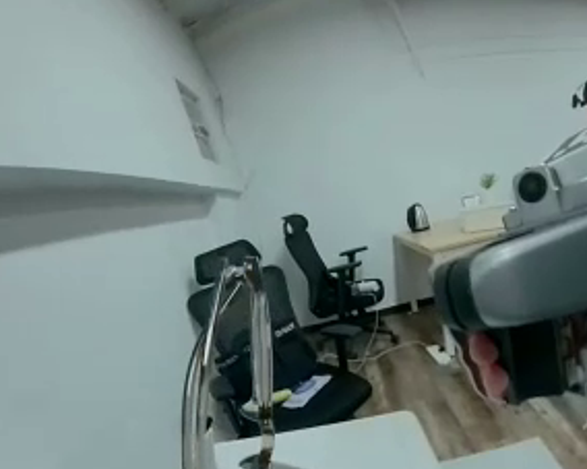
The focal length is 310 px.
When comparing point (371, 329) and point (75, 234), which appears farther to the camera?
point (371, 329)

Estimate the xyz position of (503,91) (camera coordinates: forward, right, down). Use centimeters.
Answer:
(255.9, 184.3, -134.2)

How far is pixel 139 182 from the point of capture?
1.22 metres

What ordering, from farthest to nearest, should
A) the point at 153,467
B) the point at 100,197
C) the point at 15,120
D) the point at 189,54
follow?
1. the point at 189,54
2. the point at 100,197
3. the point at 153,467
4. the point at 15,120

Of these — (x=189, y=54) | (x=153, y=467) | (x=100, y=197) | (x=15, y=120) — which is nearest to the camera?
(x=15, y=120)

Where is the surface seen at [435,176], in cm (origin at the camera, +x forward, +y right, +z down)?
(271.1, 122.6, -53.6)

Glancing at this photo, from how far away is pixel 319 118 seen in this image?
2792 millimetres

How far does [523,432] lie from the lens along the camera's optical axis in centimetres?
108.6

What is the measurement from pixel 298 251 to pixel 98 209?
163.0 cm

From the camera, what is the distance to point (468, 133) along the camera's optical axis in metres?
2.64

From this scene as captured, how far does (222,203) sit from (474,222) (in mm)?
1839

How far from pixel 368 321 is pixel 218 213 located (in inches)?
62.33

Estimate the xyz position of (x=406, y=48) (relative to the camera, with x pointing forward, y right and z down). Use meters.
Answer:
(2.637, 0.981, -1.653)

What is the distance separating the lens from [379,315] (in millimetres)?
2821

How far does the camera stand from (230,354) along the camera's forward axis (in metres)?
1.30

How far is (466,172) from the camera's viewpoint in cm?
267.1

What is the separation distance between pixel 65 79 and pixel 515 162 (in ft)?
10.51

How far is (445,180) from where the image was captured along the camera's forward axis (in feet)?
8.86

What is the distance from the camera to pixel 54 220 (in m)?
0.80

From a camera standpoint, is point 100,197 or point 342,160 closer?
point 100,197

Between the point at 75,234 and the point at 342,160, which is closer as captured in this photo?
the point at 75,234

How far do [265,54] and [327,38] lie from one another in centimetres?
55.7

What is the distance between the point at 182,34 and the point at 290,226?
6.298 ft
